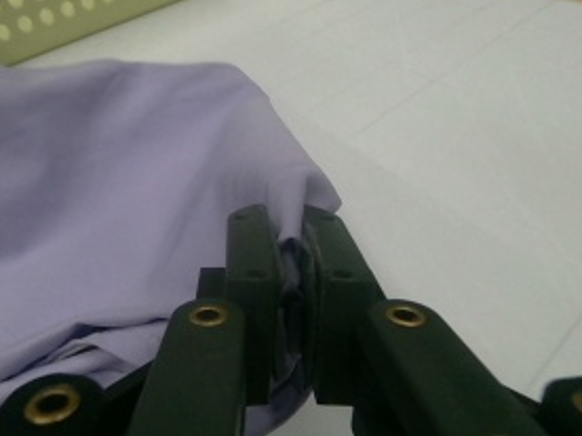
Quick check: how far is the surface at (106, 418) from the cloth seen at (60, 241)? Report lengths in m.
around 0.131 m
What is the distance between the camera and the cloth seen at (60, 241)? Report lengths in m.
around 0.170 m
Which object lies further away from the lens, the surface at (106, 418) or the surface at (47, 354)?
the surface at (47, 354)
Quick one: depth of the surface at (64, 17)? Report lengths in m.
around 0.295 m
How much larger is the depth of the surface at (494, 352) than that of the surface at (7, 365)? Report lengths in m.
around 0.025 m
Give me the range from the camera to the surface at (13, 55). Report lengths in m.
around 0.284 m
